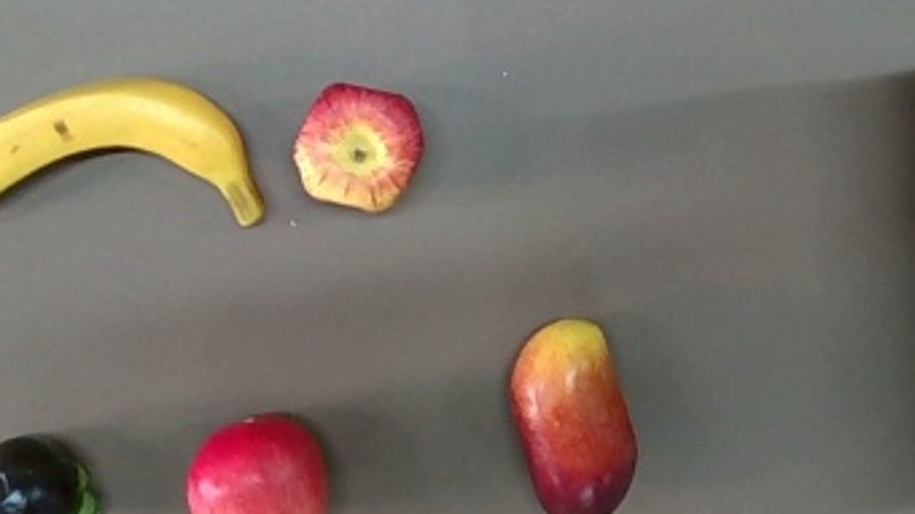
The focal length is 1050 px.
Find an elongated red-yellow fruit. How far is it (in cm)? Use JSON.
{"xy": [574, 421], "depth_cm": 57.4}
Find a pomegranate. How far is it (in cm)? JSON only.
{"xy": [257, 488], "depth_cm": 56.0}
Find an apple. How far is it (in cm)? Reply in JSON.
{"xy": [359, 146], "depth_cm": 52.4}
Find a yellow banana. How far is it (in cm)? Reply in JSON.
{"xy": [87, 141], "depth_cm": 54.0}
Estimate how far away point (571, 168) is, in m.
0.592
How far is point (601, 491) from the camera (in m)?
0.584
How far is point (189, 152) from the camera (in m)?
0.548
